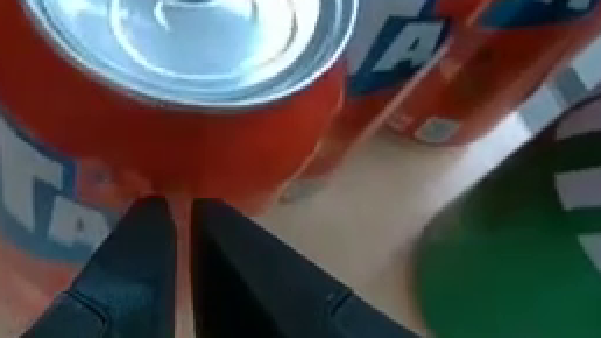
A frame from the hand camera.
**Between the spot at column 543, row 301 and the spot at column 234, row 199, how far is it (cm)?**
The spot at column 543, row 301 lies at a distance from the spot at column 234, row 199 of about 10.3 cm.

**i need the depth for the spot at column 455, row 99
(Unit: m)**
From the viewpoint of this photo, the spot at column 455, row 99 is 0.242 m away.

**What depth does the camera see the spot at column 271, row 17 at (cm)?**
The depth of the spot at column 271, row 17 is 11.2 cm.

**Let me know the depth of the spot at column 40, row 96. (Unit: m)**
The spot at column 40, row 96 sits 0.100 m from the camera.

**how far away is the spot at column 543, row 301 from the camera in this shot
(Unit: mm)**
The spot at column 543, row 301 appears at a camera distance of 192 mm.

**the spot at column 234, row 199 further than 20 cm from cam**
No

